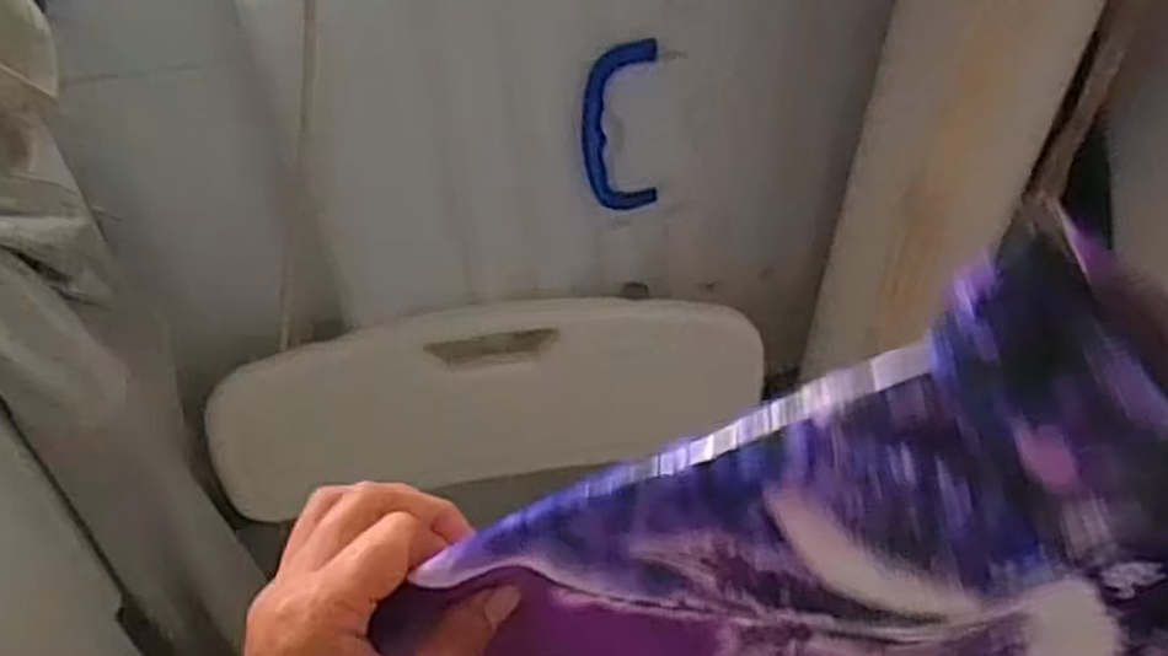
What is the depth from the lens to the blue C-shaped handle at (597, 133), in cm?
64.3
